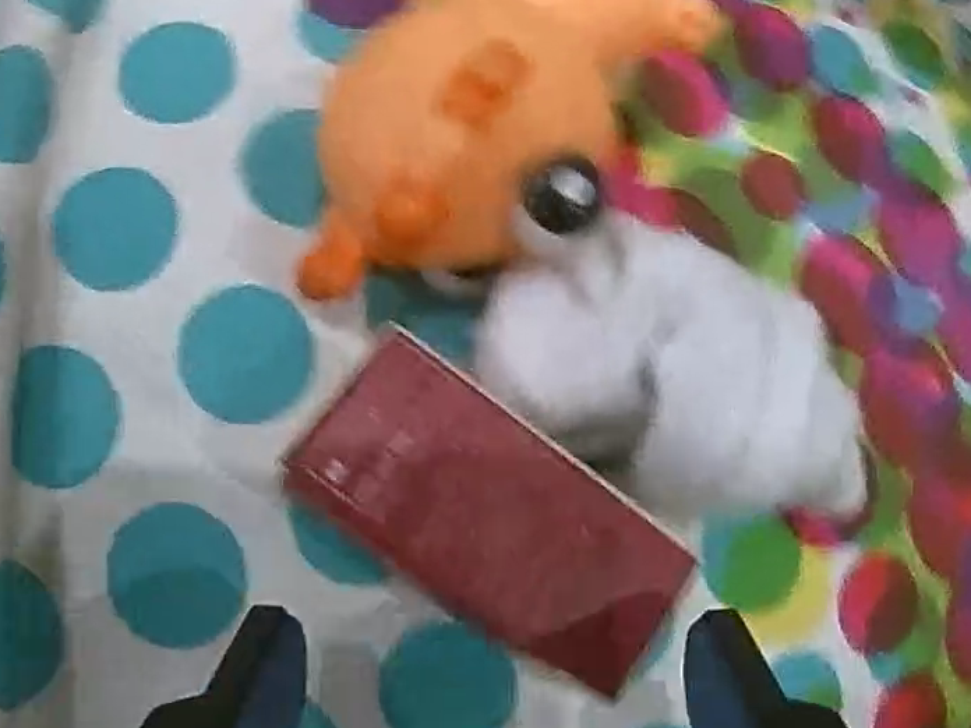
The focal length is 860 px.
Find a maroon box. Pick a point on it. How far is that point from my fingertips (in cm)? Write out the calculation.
Where the fingertips would meet: at (490, 616), depth: about 13.1 cm
Maroon box: at (479, 511), depth: about 12.3 cm
Forward = object depth - fingertip depth = 12.3 - 13.1 = -0.8 cm
Right of the fingertips: about -0.2 cm
Down from the fingertips: about -1.8 cm
Distance = sqrt(forward^2 + right^2 + down^2) = sqrt((-0.8)^2 + (-0.2)^2 + (-1.8)^2) = 2.0 cm
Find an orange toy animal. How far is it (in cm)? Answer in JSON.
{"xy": [487, 82], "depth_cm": 11.0}
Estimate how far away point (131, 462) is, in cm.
13.8
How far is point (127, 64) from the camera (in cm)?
15.3
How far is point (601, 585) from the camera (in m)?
0.13
